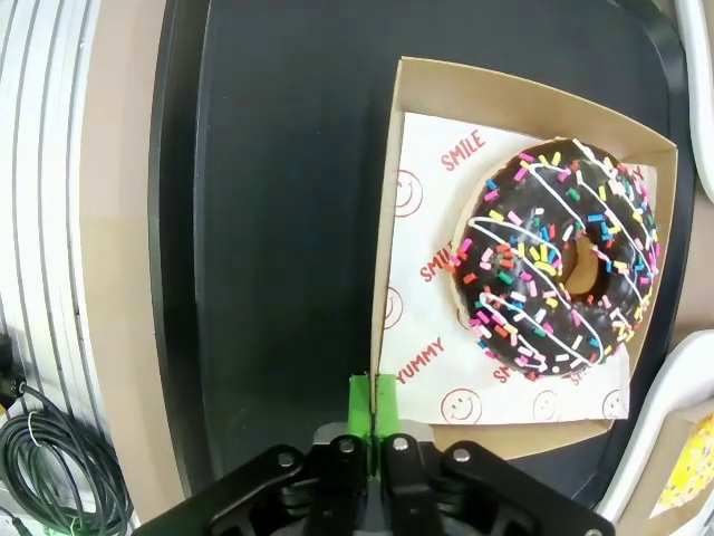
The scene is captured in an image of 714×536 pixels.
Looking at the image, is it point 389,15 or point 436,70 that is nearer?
point 436,70

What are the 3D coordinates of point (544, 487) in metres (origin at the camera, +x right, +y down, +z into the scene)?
(0.044, 0.049, 0.078)

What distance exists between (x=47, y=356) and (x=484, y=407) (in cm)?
37.6

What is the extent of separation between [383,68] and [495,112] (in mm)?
49

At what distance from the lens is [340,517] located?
7.3cm

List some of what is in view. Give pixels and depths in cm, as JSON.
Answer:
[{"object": "matt brown cardboard holder", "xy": [423, 96], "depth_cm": 13.2}, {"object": "tray", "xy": [269, 223], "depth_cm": 15.7}]

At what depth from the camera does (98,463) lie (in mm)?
302

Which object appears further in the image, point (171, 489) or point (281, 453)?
point (171, 489)

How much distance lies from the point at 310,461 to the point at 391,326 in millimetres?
69

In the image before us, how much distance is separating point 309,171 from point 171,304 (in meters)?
0.077

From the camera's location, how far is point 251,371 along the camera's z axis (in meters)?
0.169

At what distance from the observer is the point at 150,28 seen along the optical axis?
12.9 centimetres

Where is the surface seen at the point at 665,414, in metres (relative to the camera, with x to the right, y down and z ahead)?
(0.220, 0.099, 0.215)

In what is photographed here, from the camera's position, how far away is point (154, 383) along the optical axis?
0.536 feet

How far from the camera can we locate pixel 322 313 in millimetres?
168

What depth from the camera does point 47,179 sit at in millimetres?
265

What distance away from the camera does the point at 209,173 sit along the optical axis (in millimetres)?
149

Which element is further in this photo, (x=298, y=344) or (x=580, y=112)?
(x=298, y=344)
